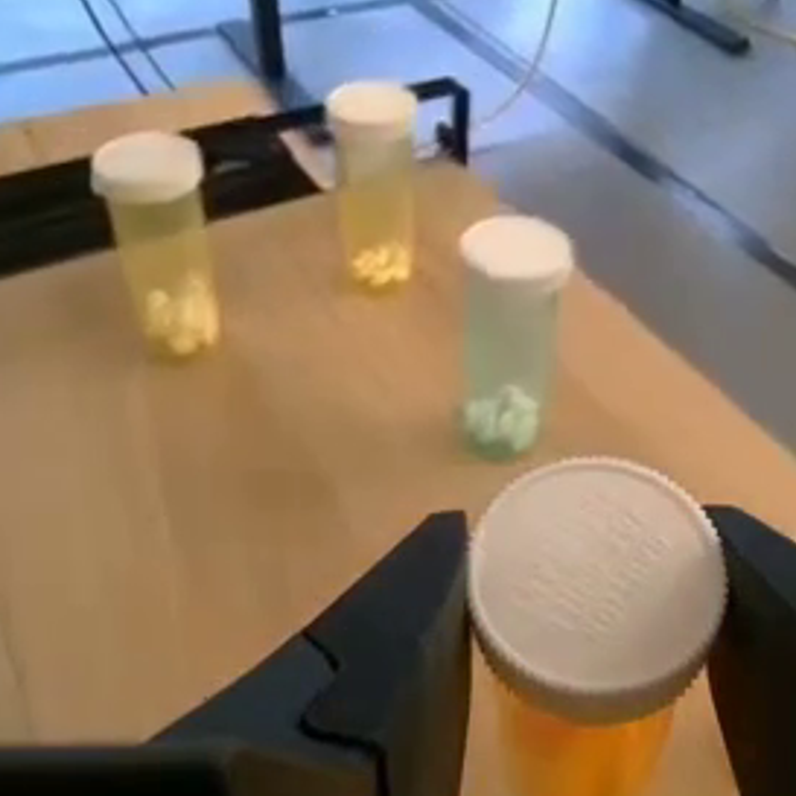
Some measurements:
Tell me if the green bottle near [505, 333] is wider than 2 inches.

Nope

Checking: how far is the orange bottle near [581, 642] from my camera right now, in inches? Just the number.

4

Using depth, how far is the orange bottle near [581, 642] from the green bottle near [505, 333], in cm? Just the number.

15

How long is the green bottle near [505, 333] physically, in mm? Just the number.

65

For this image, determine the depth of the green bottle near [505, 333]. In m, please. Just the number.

0.23

